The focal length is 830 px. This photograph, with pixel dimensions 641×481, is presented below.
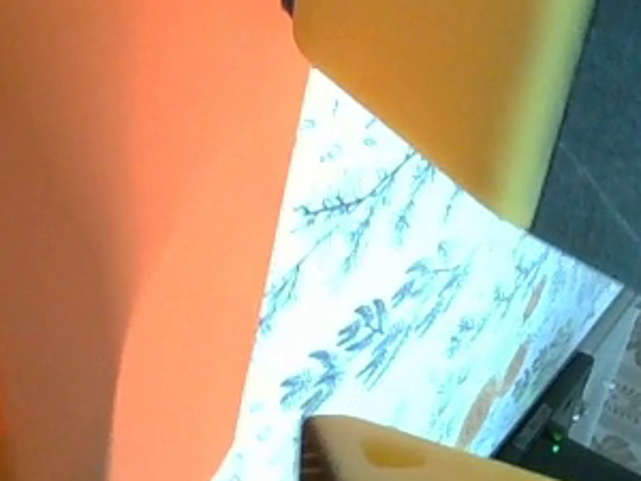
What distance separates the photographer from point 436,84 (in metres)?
0.096

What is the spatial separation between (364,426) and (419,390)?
0.190 m

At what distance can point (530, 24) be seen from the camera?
0.087 meters

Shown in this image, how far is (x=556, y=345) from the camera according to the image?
47.4cm

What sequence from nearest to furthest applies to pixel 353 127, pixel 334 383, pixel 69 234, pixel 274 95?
pixel 69 234
pixel 274 95
pixel 353 127
pixel 334 383

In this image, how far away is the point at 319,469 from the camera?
8.6 cm

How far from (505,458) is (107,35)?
393 millimetres

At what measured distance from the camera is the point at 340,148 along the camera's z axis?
0.530 feet

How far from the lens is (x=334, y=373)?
20.7 centimetres

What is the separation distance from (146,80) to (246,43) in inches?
0.85

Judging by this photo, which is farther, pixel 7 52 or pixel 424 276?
pixel 424 276

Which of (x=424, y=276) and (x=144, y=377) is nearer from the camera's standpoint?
(x=144, y=377)

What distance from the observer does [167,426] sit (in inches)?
5.77

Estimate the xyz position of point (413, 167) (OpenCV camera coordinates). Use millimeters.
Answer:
(21, -17, 197)

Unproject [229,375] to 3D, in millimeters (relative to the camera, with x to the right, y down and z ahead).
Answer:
(-17, 25, 159)

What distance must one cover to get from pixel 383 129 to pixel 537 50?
0.088 m

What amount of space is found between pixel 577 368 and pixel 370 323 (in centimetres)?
35.2

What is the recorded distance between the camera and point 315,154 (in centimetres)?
15.4

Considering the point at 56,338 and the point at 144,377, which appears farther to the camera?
the point at 144,377

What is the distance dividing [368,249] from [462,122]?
10.0cm

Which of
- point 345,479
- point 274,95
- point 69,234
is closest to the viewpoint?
point 345,479

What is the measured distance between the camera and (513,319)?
35.4 centimetres

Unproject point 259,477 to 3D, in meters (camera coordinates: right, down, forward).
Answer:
(-0.014, 0.053, 0.193)
